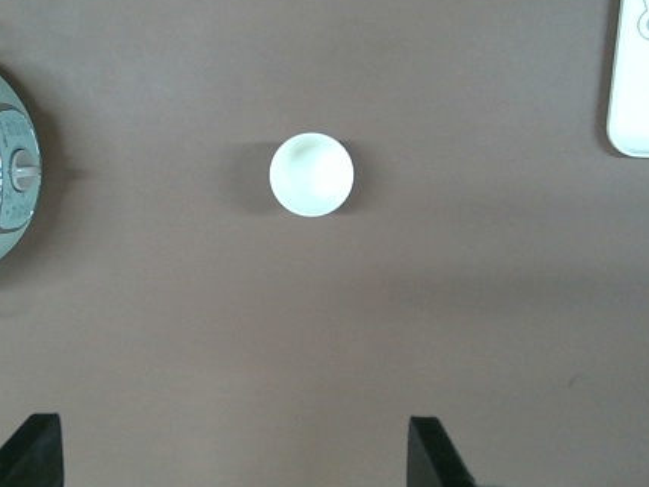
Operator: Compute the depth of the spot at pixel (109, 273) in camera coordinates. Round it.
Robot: 0.64 m
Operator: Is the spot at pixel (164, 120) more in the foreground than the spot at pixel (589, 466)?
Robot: Yes
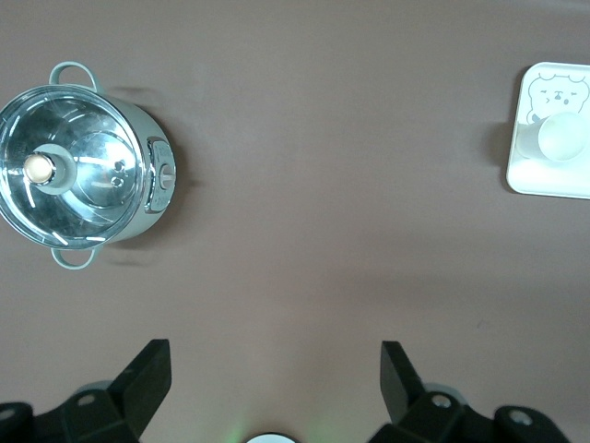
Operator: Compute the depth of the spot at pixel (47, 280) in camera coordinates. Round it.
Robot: 0.69 m
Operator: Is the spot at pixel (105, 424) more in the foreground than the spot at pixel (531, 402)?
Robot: Yes
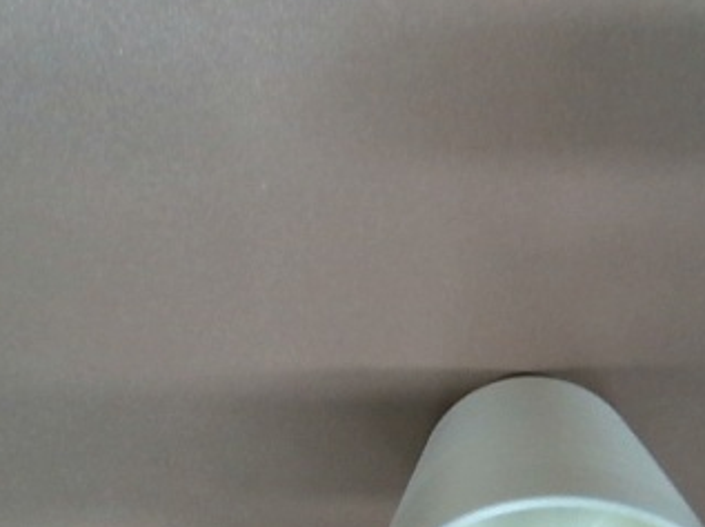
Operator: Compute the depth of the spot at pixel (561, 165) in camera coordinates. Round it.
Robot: 0.20 m
